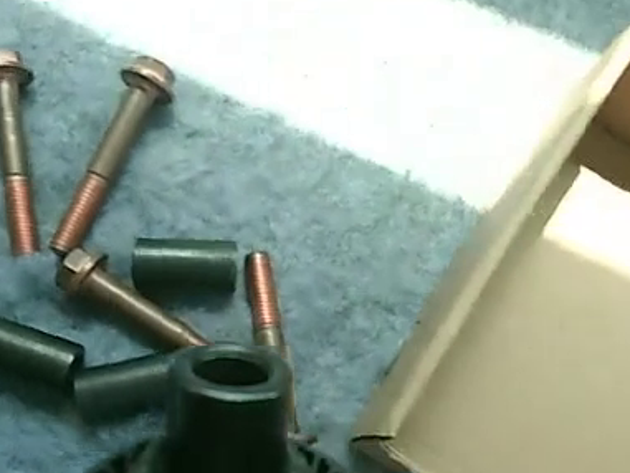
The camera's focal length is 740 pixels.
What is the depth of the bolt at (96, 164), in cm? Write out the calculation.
Real span ≈ 7.2 cm
Endpoints: (51, 238), (160, 62)
Apparent span = √((160 − 51)² + (238 − 62)²) = 207 px
Distance from the camera = focal length × real span / apparent span = 740 × 7.2 / 207 = 25.7 cm
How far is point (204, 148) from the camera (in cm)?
27.0
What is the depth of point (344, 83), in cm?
27.9
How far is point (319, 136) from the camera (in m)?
0.274
